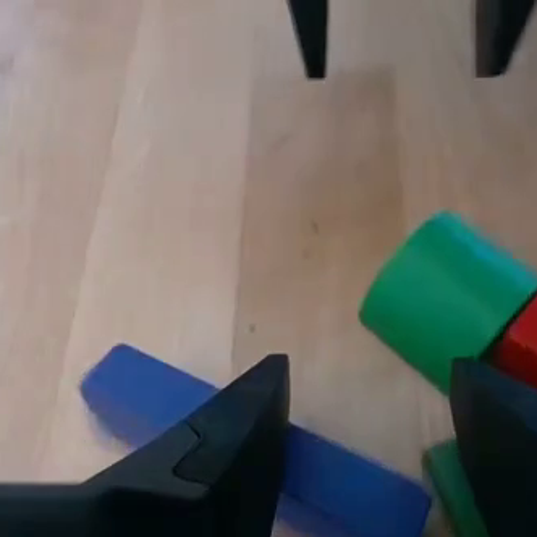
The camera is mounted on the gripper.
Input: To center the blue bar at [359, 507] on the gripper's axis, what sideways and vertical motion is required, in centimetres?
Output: 0.3 centimeters left / 1.4 centimeters down
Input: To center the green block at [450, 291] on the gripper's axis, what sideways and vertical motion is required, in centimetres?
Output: 1.8 centimeters right / 1.6 centimeters up
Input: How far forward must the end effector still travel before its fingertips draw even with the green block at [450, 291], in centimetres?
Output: 1.5 centimeters
